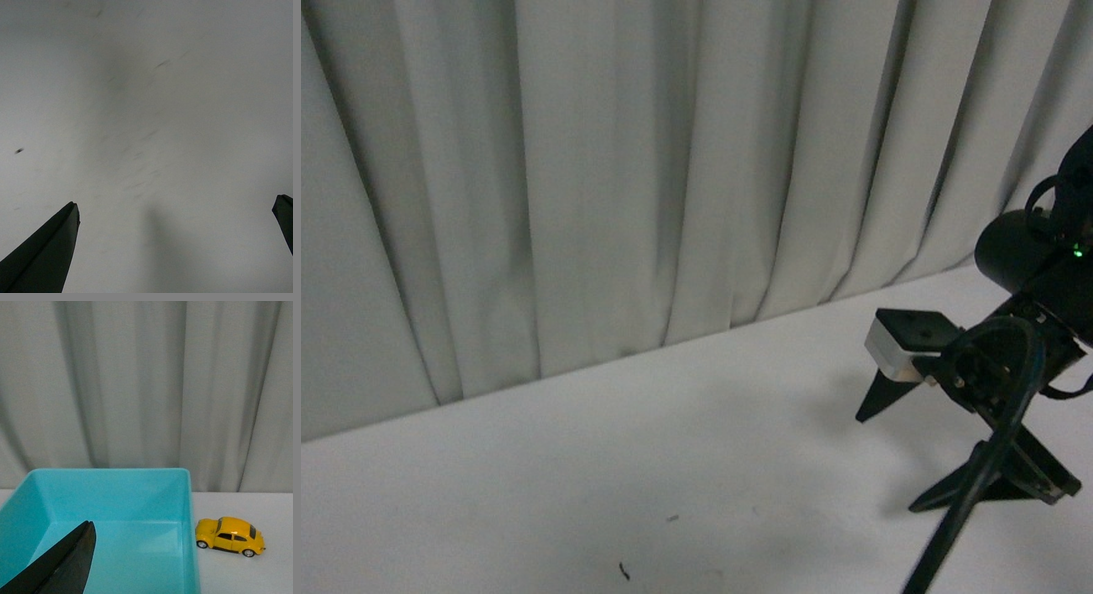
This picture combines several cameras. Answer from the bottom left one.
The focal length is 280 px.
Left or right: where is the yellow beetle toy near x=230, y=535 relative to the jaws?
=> right
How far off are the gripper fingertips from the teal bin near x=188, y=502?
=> 26.7 centimeters
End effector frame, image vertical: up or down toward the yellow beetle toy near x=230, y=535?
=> down
